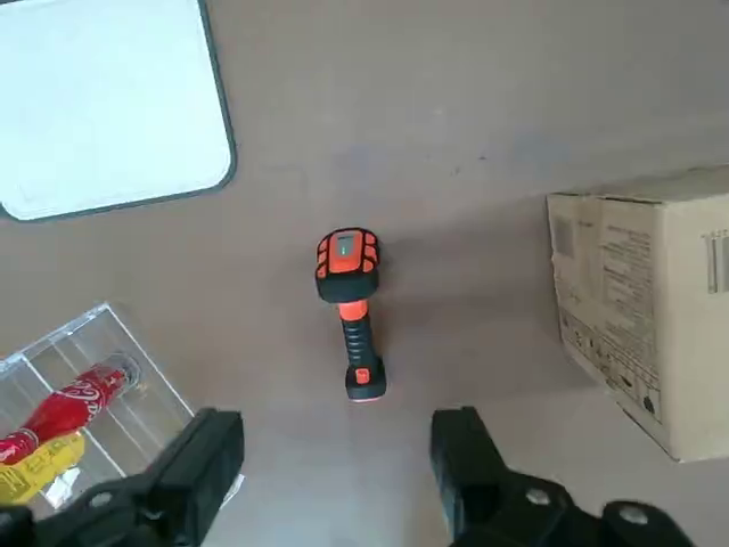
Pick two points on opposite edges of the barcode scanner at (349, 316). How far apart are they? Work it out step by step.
Physical span: about 20.2 cm
Opposite edges: (345, 228), (354, 400)
Span in the image = sqrt((354 - 345)^2 + (400 - 228)^2) = 172 px
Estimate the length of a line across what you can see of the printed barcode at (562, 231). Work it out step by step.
Physical span: about 4.2 cm
Opposite edges: (562, 217), (564, 255)
Span in the image = sqrt((564 - 562)^2 + (255 - 217)^2) = 38 px
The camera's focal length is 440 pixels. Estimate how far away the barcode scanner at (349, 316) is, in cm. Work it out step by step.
Distance from the camera = focal length * physical span / span in the image = 440 * 20.2 / 172 = 51.7 cm
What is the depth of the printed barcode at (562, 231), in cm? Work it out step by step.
Distance from the camera = focal length * physical span / span in the image = 440 * 4.2 / 38 = 48.6 cm
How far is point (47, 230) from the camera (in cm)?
56.5
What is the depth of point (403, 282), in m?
0.554
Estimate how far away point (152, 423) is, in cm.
61.4
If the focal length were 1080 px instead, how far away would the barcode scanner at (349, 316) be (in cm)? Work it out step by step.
Distance from the camera = focal length * physical span / span in the image = 1080 * 20.2 / 172 = 126.8 cm
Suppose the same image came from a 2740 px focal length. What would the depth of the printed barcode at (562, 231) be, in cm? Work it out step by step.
Distance from the camera = focal length * physical span / span in the image = 2740 * 4.2 / 38 = 302.8 cm
